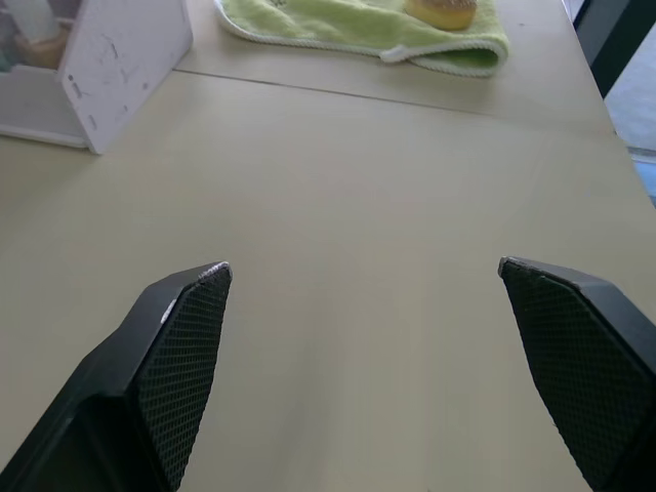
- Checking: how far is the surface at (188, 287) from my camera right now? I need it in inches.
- The depth is 3.0 inches.
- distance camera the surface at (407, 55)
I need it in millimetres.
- 402 millimetres from the camera.
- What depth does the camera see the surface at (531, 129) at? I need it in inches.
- Roughly 14.0 inches from the viewpoint.
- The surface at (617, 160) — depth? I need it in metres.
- I'd estimate 0.339 metres.
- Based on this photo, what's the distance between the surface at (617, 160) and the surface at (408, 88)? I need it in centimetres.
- Close to 19.3 centimetres.
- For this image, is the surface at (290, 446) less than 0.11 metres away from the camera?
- No.
